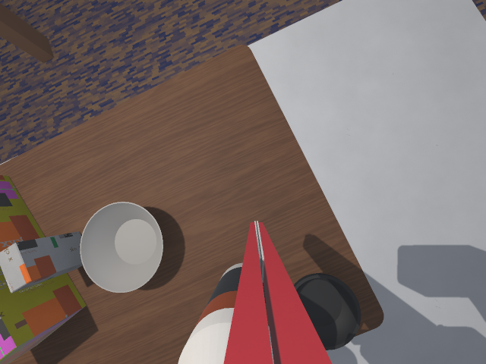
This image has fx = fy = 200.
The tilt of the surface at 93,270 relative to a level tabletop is 55°.
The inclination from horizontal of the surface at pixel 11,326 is 90°.
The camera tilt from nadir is 8°.
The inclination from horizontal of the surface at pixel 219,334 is 58°.
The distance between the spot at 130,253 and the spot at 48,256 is 3.1 in.
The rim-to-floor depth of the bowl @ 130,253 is 1.0 in.
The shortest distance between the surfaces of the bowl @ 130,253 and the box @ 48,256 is 0.7 in.
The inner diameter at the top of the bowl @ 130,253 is 3.9 in.
